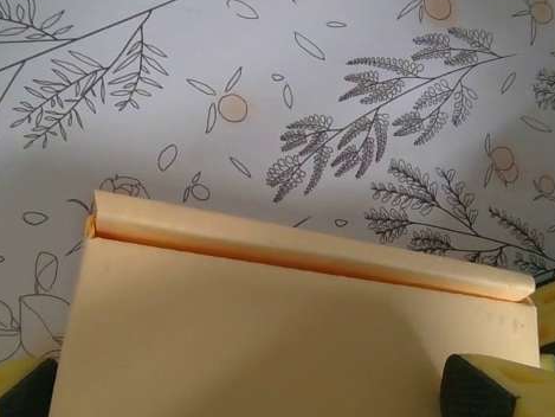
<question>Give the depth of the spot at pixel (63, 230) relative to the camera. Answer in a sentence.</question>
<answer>I'd say 121 mm.</answer>
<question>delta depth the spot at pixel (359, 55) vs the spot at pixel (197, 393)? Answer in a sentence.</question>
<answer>It's 80 mm farther away.</answer>
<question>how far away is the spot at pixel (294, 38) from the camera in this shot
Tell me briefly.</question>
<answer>Estimated at 152 mm.</answer>
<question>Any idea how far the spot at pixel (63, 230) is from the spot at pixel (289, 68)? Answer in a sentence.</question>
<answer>It's about 85 mm.</answer>
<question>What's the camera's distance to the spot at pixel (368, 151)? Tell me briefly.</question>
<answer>Roughly 154 mm from the viewpoint.</answer>
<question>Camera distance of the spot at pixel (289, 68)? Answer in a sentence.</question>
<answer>It's 150 mm away.</answer>
